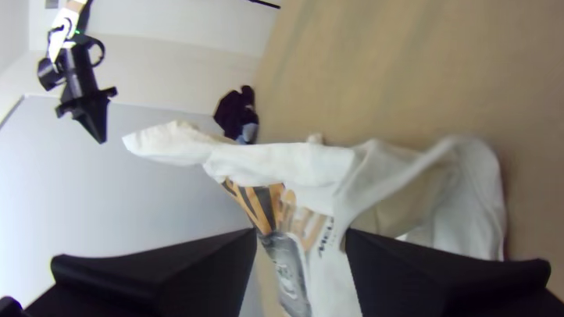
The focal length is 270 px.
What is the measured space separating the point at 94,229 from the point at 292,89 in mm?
722

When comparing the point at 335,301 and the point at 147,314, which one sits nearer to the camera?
the point at 147,314

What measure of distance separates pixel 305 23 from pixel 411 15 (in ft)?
1.09

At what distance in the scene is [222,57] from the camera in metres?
1.91

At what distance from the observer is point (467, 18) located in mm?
168

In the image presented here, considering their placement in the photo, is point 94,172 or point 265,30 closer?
point 94,172

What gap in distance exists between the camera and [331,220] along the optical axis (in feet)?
1.05

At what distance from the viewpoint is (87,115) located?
42.0 centimetres

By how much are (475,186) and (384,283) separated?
0.13 meters

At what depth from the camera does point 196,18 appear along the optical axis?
5.716 ft

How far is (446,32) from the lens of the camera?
0.19 meters

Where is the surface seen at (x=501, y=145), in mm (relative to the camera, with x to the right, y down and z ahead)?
(153, -10, 142)

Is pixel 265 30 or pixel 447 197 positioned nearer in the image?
pixel 447 197

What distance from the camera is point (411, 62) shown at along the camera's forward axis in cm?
23.8

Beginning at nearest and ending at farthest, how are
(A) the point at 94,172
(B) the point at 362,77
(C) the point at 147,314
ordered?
(C) the point at 147,314 → (B) the point at 362,77 → (A) the point at 94,172

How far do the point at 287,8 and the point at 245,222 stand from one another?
691mm

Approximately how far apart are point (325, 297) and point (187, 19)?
79.91 inches

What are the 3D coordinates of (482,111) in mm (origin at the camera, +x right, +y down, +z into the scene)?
(150, -37, 160)

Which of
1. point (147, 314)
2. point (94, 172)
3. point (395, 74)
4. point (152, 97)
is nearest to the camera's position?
point (147, 314)

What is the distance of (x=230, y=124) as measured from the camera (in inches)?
32.56

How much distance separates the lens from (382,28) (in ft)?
0.93

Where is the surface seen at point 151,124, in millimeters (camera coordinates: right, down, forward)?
(-591, -155, 1110)

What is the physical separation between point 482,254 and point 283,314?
0.41 metres
